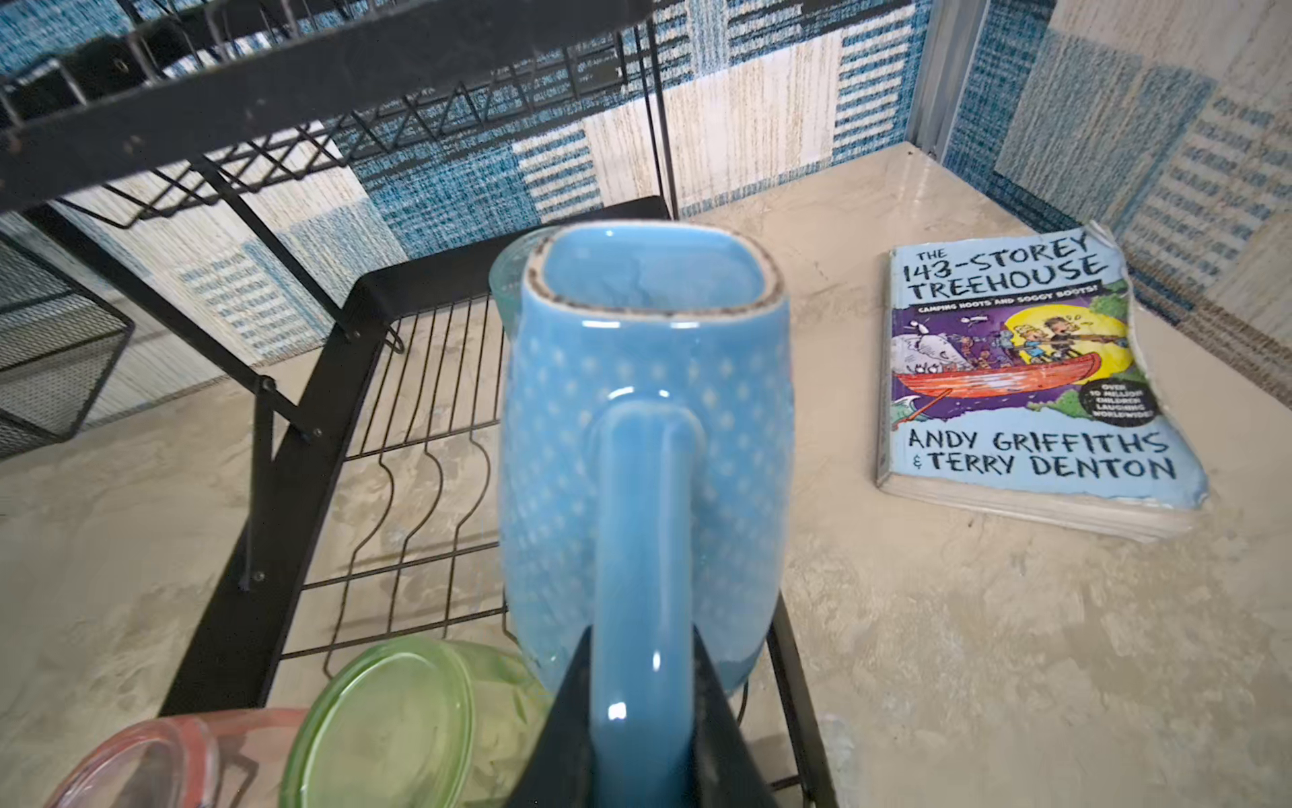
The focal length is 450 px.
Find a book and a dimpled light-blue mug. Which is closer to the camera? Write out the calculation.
Book: at (1025, 422), depth ≈ 25.5 cm
Dimpled light-blue mug: at (648, 416), depth ≈ 8.2 cm
Comparison: 8.2 < 25.5
Closer to the camera: dimpled light-blue mug
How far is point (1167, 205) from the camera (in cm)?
32.6
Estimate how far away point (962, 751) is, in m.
0.202
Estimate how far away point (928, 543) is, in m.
0.253
